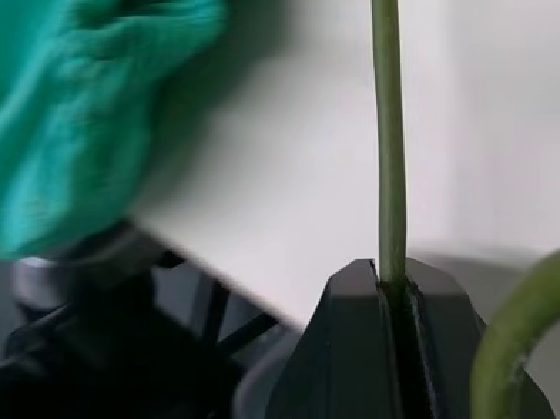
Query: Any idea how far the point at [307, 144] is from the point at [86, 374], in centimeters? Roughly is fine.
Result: 23cm
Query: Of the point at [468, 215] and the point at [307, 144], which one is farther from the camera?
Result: I'd go with the point at [307, 144].
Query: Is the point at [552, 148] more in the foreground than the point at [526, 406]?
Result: nope
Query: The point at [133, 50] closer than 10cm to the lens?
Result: nope
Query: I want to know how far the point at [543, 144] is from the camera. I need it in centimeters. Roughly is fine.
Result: That's 10cm.
